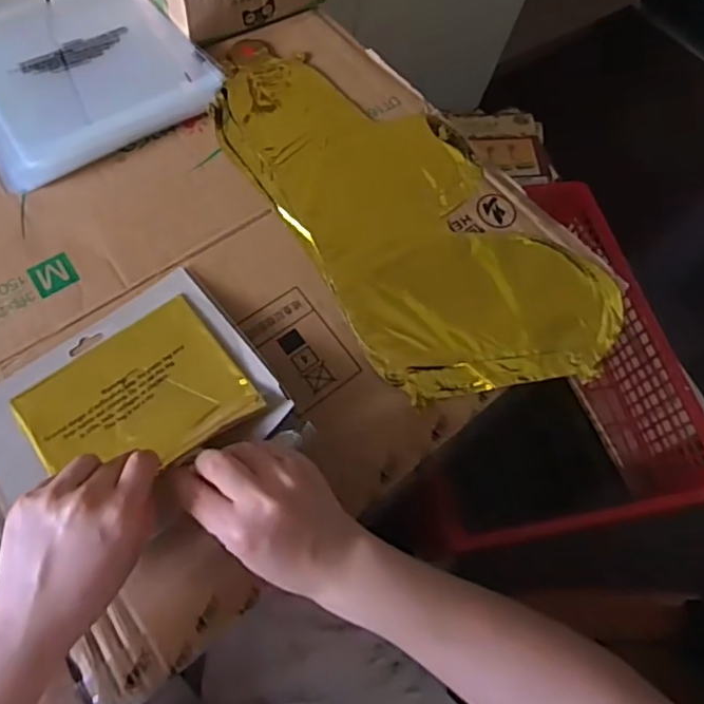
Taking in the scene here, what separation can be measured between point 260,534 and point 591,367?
1.050 feet

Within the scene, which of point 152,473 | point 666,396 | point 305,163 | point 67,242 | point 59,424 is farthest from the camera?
point 666,396

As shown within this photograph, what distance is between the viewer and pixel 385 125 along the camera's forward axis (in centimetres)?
61.3

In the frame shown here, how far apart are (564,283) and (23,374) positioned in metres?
0.46

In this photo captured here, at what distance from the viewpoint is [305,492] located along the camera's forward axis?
41.1 cm

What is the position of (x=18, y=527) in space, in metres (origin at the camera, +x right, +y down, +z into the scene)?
(-0.190, 0.095, 0.371)

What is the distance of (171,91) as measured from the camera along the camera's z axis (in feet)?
1.89

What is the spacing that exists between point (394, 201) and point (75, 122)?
31.5cm

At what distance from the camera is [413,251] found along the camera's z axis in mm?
565

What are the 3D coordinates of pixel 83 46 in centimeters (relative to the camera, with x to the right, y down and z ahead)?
(-28.1, -31.9, 58.4)

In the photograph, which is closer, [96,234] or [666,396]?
[96,234]

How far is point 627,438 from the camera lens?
101.0 centimetres

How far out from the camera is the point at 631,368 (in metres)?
0.97

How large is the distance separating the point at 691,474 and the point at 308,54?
735 millimetres

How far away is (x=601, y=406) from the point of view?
103.9 cm

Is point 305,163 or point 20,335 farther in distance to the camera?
point 305,163

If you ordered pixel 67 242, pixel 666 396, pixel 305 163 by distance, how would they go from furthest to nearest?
pixel 666 396 → pixel 305 163 → pixel 67 242

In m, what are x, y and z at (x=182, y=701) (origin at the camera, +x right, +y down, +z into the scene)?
(-0.146, 0.281, 0.593)

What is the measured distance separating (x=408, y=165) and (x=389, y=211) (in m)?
0.06

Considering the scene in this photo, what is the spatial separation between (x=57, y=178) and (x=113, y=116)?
3.18 inches

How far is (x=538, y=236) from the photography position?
0.59 m

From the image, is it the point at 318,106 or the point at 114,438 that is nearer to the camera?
the point at 114,438

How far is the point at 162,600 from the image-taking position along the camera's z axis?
17.62 inches
